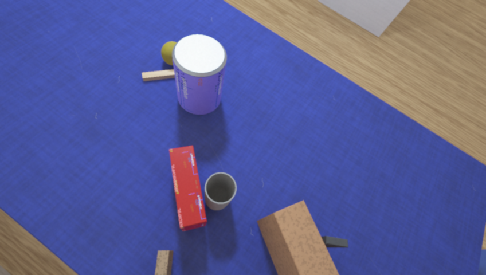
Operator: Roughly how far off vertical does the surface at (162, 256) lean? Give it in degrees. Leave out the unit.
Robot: 90
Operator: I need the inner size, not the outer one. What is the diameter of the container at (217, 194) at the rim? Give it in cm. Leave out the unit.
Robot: 4
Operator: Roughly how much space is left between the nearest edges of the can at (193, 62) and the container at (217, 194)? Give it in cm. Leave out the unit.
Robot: 12
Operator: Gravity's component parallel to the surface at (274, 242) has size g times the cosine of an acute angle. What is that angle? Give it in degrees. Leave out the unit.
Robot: 0
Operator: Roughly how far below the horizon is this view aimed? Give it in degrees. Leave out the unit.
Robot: 64
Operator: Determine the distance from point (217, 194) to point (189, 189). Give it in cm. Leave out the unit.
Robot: 7
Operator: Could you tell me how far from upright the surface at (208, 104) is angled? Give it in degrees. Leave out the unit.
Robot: 0
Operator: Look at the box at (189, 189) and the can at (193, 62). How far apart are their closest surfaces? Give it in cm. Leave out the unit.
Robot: 8
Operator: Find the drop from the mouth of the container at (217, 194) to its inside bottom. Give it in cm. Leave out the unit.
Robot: 7
